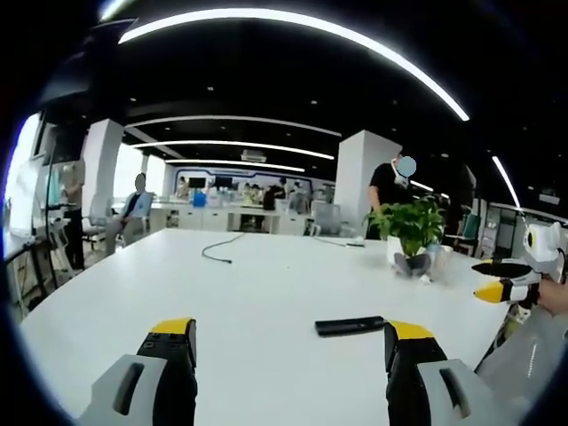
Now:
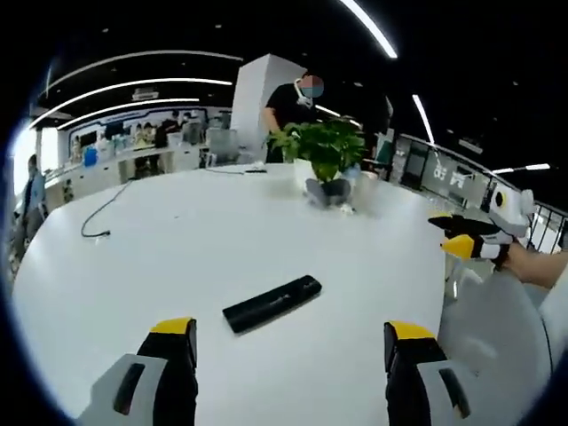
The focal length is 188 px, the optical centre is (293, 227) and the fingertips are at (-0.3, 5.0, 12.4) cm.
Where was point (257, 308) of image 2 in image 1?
[339, 326]
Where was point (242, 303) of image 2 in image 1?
[329, 321]
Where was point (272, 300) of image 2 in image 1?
[350, 323]
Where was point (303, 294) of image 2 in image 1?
[373, 325]
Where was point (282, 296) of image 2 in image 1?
[358, 324]
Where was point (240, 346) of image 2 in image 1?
[320, 344]
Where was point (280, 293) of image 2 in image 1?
[357, 321]
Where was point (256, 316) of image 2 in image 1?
[337, 330]
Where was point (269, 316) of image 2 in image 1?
[346, 332]
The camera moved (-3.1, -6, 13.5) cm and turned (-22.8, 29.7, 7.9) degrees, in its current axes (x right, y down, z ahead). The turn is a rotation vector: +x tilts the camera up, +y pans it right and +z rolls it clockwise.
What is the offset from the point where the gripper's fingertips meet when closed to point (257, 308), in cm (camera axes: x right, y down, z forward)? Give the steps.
In image 1: (339, 326)
Lens distortion: too large to triangulate
Depth ≈ 22.6 cm
Right of the camera ≈ -4.7 cm
Down from the camera ≈ 10.5 cm
From the fingertips = (right, down, depth) - fingertips = (-4.7, 10.5, 22.6) - (-0.3, 5.0, 12.4) = (-4.4, 5.5, 10.2) cm
If I closed now, would that point be between the fingertips? no
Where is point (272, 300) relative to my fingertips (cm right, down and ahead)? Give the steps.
In image 1: (350, 323)
Lens distortion: too large to triangulate
Depth ≈ 24.3 cm
Right of the camera ≈ -2.9 cm
Down from the camera ≈ 10.0 cm
From the fingertips = (right, down, depth) - fingertips = (-2.9, 10.0, 24.3) - (-0.3, 5.0, 12.4) = (-2.6, 5.0, 11.9) cm
If I closed now, would that point be between the fingertips? no
